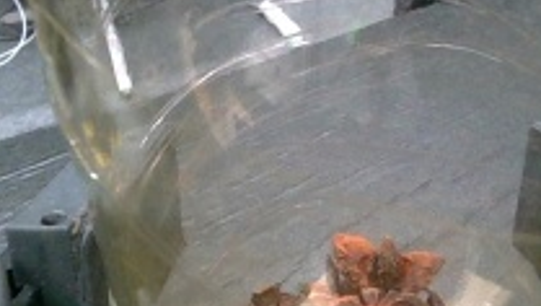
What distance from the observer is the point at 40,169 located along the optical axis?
8.28 inches

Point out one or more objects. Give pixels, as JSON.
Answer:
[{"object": "clear glass jar", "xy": [397, 141]}]

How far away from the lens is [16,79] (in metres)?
1.721

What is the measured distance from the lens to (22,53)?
6.037 ft

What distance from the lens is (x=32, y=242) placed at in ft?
0.244

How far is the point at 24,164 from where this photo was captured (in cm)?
21.3
